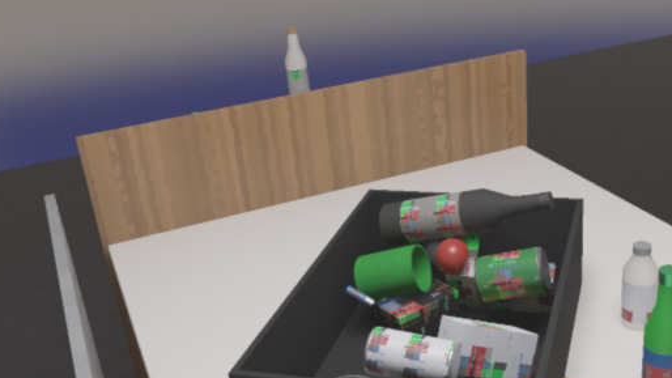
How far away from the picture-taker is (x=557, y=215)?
150.3 cm

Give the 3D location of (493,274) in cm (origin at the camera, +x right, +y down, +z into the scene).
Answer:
(25.0, 13.5, 134.0)

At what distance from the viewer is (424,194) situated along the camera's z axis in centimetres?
157.8

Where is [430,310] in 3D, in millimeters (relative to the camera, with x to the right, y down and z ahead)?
(157, 201, 1402)

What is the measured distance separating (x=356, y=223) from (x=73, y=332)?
50.5 cm

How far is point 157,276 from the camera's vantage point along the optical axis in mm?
1760

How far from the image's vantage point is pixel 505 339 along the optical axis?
120.6cm

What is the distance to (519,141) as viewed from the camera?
87.13 inches

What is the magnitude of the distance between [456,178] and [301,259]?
505 millimetres

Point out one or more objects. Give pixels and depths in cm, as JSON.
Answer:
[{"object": "bottle", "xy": [638, 287], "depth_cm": 135.1}, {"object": "can", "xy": [513, 275], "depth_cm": 132.6}]

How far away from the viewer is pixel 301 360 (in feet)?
4.320

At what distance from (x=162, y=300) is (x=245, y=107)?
0.489m

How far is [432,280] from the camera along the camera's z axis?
1468 millimetres

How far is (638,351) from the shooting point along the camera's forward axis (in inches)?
52.48
